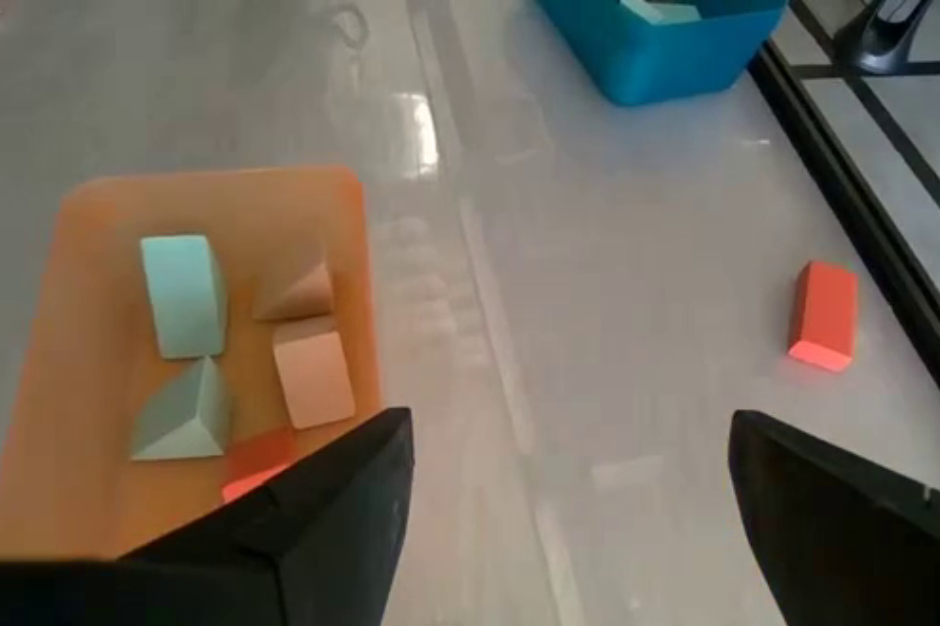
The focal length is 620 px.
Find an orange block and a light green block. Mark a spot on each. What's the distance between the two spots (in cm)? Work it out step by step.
Orange block: pixel (819, 344), depth ≈ 33.0 cm
Light green block: pixel (182, 427), depth ≈ 25.1 cm
Offset in the image plane ≈ 30.2 cm
Depth offset = 33.0 − 25.1 = 7.9 cm
Distance = √(offset in the image plane² + depth offset²) = √(30.2² + 7.9²) = 31.2 cm
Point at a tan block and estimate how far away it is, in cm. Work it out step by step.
Position in the image: (309, 353)
Edge pixels: (301, 321), (325, 421)
Span in pixels = √((325 − 301)² + (421 − 321)²) = 103 px
Actual span ≈ 4.8 cm
Depth = focal length × actual span / span in pixels = 620 × 4.8 / 103 = 28.9 cm
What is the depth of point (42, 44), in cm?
41.4
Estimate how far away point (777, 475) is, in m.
0.091
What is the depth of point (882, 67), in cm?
193.9
